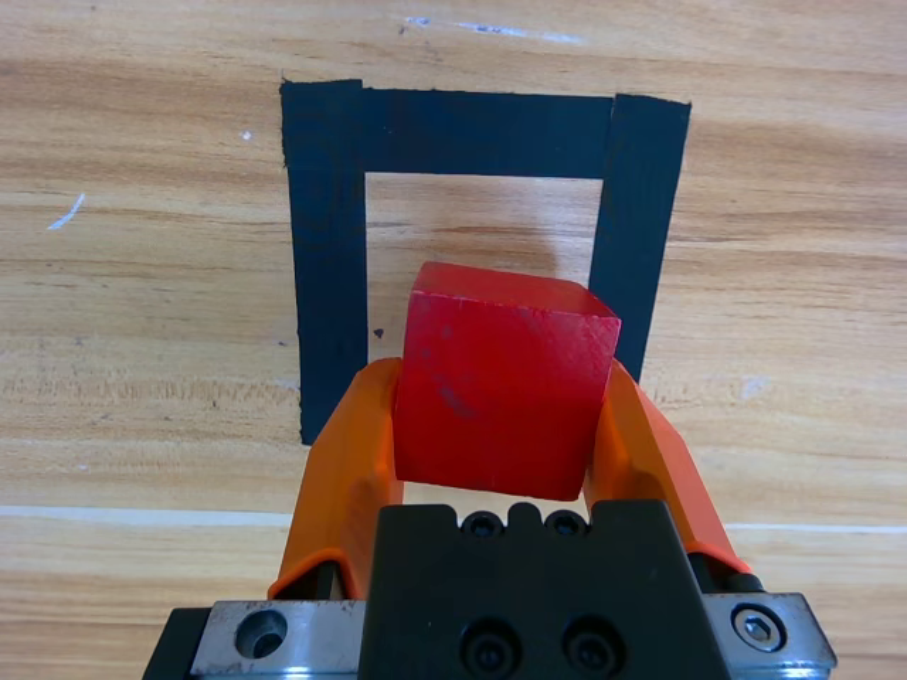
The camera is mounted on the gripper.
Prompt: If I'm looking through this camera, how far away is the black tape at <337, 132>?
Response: 0.141 m

